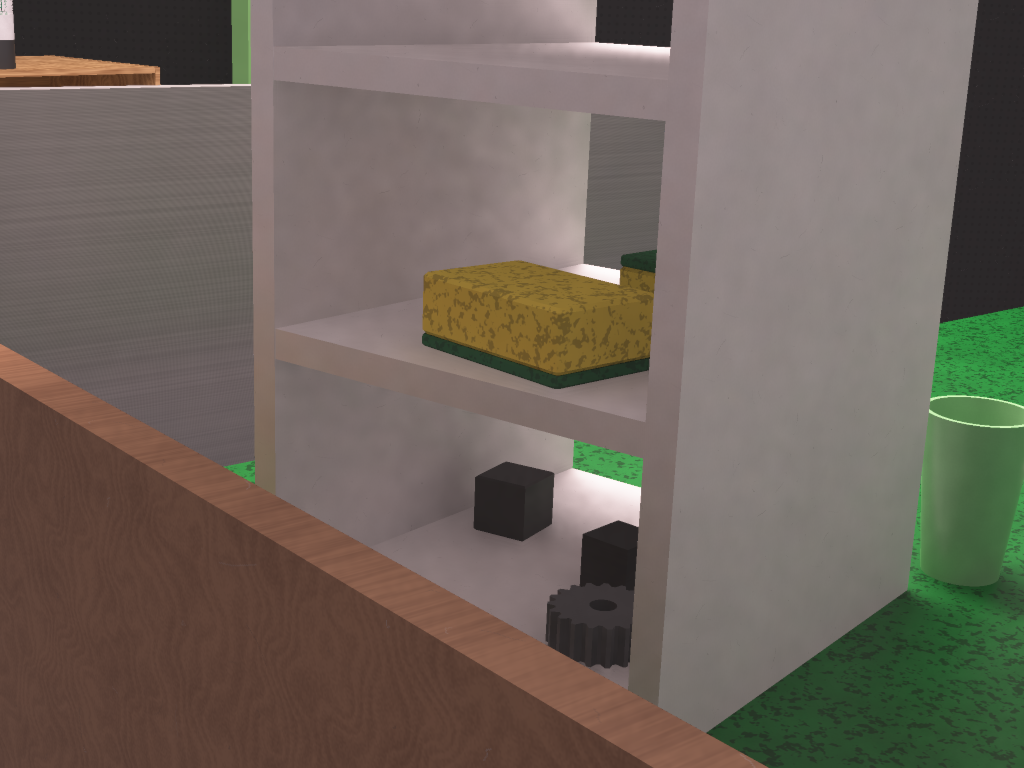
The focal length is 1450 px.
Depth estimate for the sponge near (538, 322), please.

~64.7 centimetres

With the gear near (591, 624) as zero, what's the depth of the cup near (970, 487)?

~13.4 centimetres

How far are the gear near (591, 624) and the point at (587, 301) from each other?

~15.7 centimetres

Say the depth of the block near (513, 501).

~84.1 centimetres

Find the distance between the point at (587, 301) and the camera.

~65.4 centimetres

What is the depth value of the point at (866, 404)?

~73.9 centimetres

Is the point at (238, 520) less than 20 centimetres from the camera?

no

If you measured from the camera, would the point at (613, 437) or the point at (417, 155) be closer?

the point at (613, 437)

